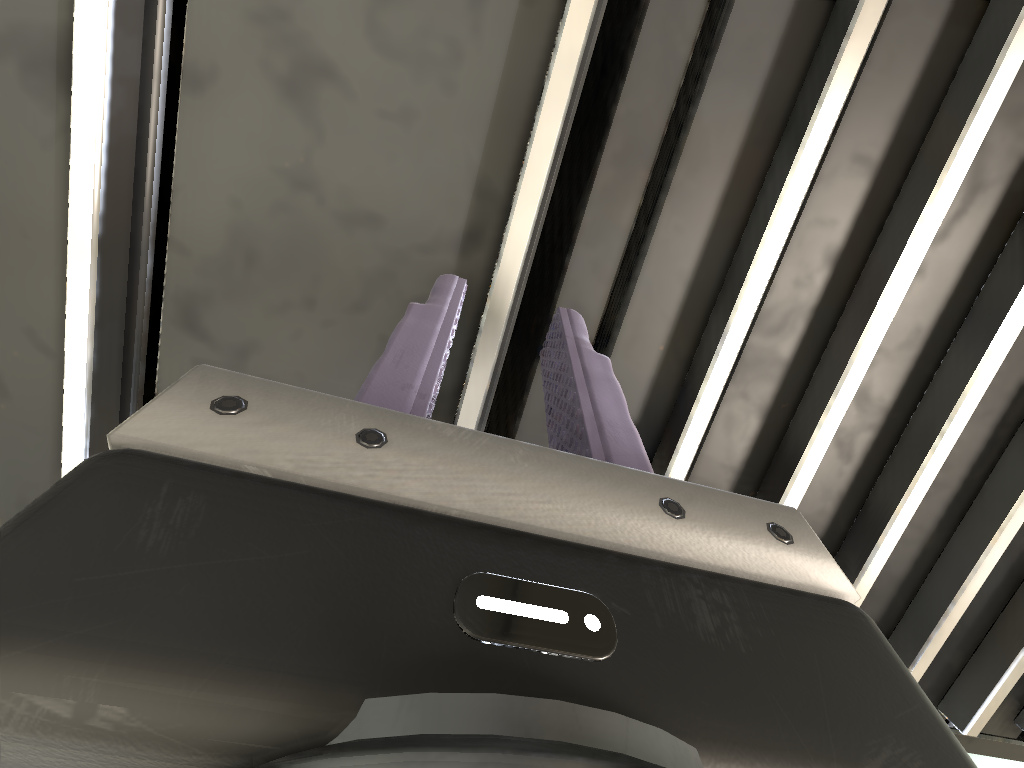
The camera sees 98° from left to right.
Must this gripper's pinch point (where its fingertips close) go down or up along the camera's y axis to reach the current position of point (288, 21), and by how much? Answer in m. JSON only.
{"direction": "up", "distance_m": 0.129}

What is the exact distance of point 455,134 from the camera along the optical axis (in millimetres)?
207

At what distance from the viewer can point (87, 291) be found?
0.196 metres

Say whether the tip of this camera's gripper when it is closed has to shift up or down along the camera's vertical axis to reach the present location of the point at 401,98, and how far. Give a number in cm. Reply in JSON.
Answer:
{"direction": "up", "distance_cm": 10.3}

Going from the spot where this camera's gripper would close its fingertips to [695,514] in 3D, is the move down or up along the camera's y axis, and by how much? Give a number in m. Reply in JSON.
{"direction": "down", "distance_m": 0.049}

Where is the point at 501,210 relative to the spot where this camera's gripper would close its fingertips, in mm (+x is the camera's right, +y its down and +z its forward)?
(-2, -58, 34)

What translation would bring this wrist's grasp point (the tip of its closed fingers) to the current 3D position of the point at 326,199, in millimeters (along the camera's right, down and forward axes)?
(-85, -61, 28)

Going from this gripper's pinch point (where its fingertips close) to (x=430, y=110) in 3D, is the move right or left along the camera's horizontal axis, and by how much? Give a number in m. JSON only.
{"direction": "left", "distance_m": 0.034}

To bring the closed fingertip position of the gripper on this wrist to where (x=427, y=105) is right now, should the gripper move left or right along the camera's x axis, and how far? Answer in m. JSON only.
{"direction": "left", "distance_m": 0.036}

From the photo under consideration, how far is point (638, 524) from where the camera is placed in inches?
2.73

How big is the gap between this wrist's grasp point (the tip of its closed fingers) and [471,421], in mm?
64

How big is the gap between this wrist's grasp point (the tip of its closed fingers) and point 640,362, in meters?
0.096

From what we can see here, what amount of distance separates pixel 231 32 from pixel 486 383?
0.187m

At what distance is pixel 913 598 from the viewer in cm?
30.1

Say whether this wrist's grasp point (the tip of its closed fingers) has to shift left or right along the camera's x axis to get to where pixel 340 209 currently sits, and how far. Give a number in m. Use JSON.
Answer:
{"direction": "left", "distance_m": 0.079}

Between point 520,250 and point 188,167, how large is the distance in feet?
0.514

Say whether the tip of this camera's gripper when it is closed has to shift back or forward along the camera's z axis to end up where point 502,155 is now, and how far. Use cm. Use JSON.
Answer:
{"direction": "forward", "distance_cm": 2.7}

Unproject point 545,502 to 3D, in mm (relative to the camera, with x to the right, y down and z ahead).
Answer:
(5, 18, 67)

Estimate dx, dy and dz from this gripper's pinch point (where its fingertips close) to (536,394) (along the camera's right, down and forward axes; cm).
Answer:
(1.7, 3.3, 7.3)

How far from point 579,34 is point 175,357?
0.241 meters
